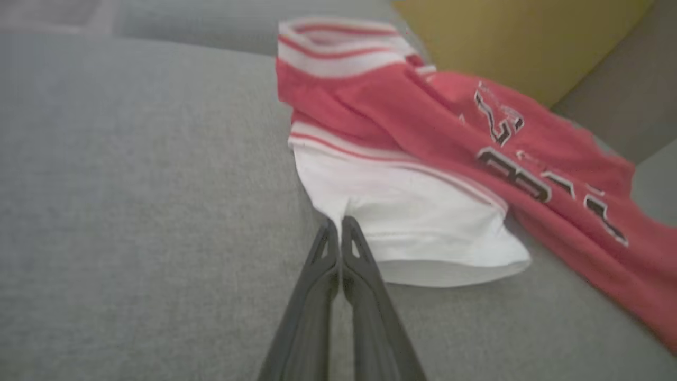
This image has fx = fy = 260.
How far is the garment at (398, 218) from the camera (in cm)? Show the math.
Physical size ~ 13.6 cm
Edges: (300, 179), (523, 269)
Apparent size = sqrt((523 - 300)**2 + (269 - 179)**2) = 240 px
Distance = focal length * physical size / apparent size = 260 * 13.6 / 240 = 14.7 cm
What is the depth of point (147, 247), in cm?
11.3
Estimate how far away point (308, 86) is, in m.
0.160
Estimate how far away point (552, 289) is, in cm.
16.9
